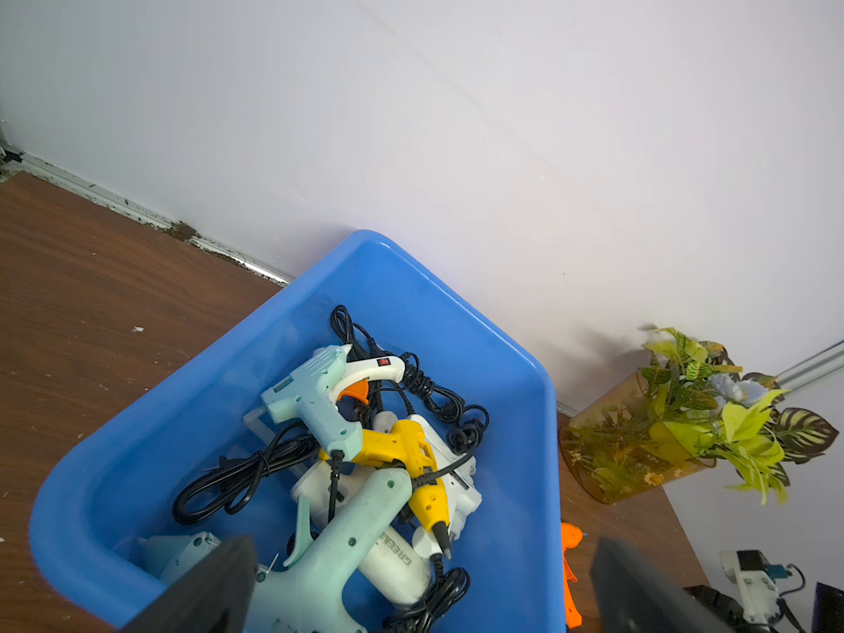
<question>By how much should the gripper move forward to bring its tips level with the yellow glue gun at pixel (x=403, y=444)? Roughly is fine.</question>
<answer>around 20 cm</answer>
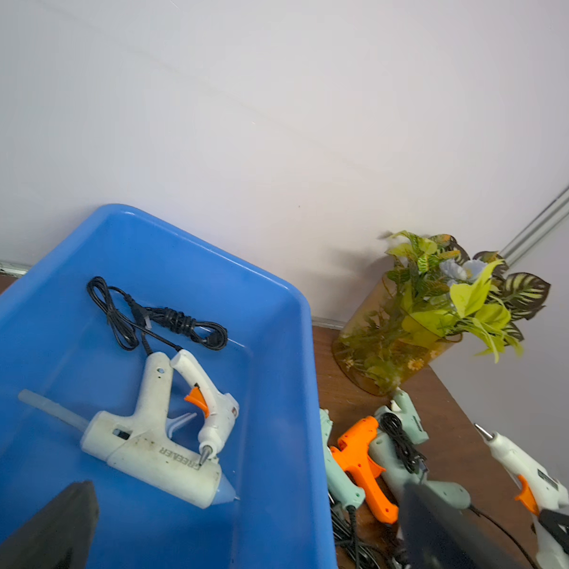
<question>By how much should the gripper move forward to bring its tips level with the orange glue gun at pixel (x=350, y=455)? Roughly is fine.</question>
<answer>around 25 cm</answer>
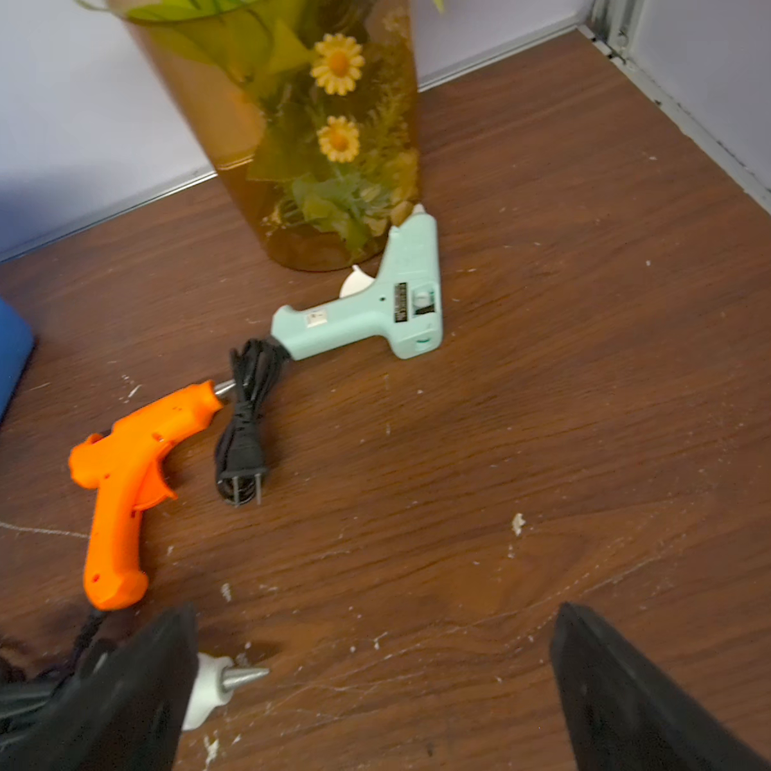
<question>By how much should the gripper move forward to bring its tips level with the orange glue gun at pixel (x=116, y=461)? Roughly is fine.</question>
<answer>around 16 cm</answer>
